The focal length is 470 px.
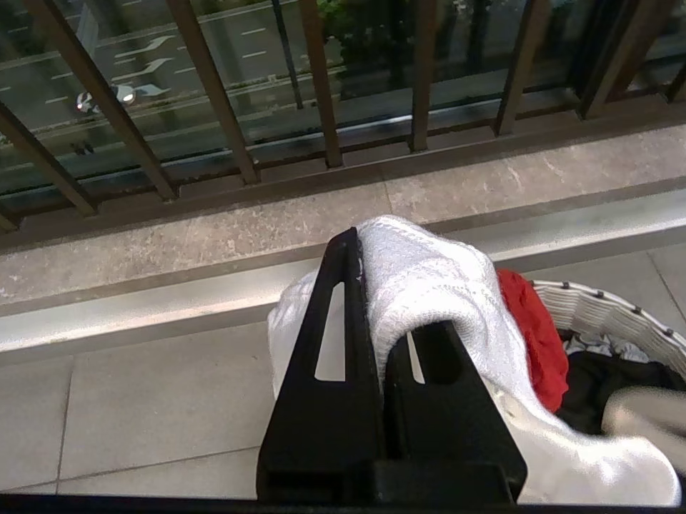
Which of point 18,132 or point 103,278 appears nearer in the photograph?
point 18,132

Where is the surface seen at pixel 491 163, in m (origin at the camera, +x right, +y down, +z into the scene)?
(0.230, -0.146, 0.748)

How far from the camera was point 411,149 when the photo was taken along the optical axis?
0.713 meters

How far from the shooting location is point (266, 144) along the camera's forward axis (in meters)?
0.689

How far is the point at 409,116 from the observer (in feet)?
2.283

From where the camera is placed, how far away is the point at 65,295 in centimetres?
70.1

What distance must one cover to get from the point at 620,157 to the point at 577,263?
0.277 m

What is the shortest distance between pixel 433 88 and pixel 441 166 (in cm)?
11.8

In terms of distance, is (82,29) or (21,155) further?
(21,155)

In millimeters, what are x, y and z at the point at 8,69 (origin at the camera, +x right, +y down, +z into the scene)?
(-370, -208, 503)

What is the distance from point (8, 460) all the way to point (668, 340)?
3.552 feet

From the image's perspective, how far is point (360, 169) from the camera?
711mm

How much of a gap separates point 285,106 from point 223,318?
44.8 centimetres

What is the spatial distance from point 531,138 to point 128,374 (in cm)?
84.2

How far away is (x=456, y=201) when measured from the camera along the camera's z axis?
0.728m

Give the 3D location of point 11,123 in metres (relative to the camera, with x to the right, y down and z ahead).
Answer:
(-0.398, -0.160, 0.543)

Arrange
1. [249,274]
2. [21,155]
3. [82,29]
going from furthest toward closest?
[249,274]
[21,155]
[82,29]

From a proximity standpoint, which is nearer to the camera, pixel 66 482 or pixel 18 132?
pixel 18 132

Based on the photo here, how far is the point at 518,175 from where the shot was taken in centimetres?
73.7

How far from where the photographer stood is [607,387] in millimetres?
531

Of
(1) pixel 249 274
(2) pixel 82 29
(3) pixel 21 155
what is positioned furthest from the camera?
(1) pixel 249 274

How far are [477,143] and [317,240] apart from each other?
0.922 ft

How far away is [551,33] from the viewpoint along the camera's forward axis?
2.109ft
